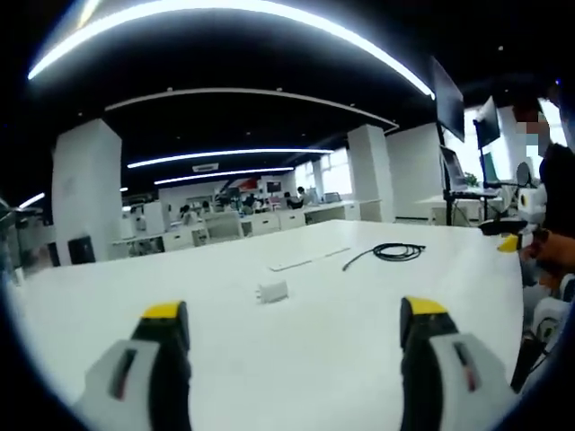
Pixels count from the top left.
Can you tell how far the spot at pixel (324, 169) is from the camera?
(A) 9.9 m (B) 6.2 m
(B) 6.2 m
depth of the spot at pixel (294, 241)
(A) 1.7 m (B) 0.4 m (C) 0.9 m
(C) 0.9 m
Length of the straight line joining the spot at pixel (319, 159) and the spot at pixel (441, 279)?
(A) 6.3 m (B) 3.4 m
(A) 6.3 m
Taking depth into account, what's the distance between the spot at pixel (294, 241) and the spot at pixel (395, 171)?
(A) 2.7 m (B) 5.4 m (C) 1.3 m (D) 0.7 m
(B) 5.4 m
The spot at pixel (395, 171) closer than 2 m to the lens?
(A) No (B) Yes
(A) No
Need the closer of the spot at pixel (319, 159) and the spot at pixel (323, 83) to the camera.
(A) the spot at pixel (319, 159) (B) the spot at pixel (323, 83)
(B) the spot at pixel (323, 83)
Assess if the spot at pixel (398, 264) is at a larger distance from the camera than the spot at pixel (441, 279).
(A) No (B) Yes
(B) Yes
Please determine how far apart the spot at pixel (324, 169) and the spot at pixel (323, 83) are.
(A) 2.5 m (B) 3.8 m
(B) 3.8 m
